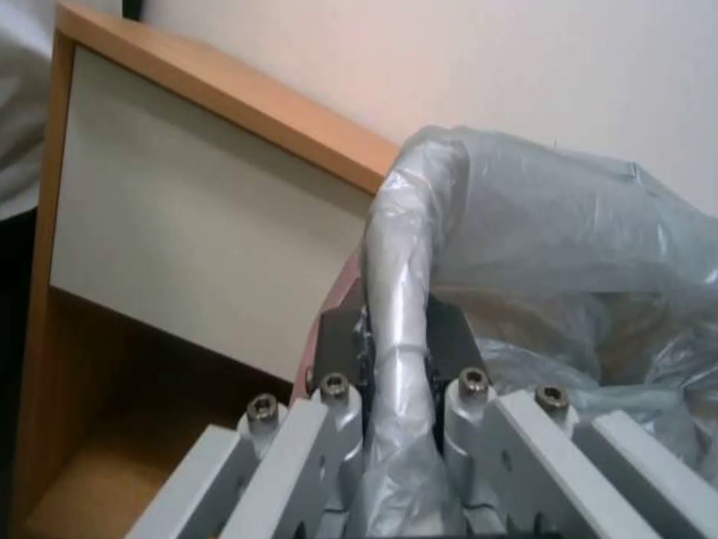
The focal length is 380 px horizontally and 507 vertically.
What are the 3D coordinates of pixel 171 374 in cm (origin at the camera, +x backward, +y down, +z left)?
(-59.0, 12.4, 29.6)

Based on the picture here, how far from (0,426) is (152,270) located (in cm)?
33.6

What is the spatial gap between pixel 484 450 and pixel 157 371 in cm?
60.7

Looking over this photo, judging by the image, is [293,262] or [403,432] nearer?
[403,432]

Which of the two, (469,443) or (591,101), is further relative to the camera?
(591,101)

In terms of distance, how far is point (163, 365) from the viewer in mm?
599

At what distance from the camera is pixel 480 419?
3.70 inches

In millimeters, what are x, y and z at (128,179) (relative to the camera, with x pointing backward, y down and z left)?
(-295, -53, 182)

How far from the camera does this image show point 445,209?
15.3 centimetres

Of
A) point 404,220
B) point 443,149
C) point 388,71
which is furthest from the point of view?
point 388,71

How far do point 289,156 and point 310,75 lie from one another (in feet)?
1.08

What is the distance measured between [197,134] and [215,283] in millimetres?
94

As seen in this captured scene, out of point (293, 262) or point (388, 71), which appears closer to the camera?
point (293, 262)

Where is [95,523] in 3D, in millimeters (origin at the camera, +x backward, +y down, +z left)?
(-401, 206, 285)

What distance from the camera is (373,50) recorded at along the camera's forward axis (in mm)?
581

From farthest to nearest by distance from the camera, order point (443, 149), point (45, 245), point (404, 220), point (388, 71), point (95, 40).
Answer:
1. point (388, 71)
2. point (45, 245)
3. point (95, 40)
4. point (443, 149)
5. point (404, 220)

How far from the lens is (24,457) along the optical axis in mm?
355

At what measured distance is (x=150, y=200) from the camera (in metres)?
0.30

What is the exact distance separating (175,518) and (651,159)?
2.724ft

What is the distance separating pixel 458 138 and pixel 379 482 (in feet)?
0.35

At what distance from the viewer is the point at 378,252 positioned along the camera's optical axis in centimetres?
12.4

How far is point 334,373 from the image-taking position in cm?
10.4

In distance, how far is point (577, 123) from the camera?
0.64 metres
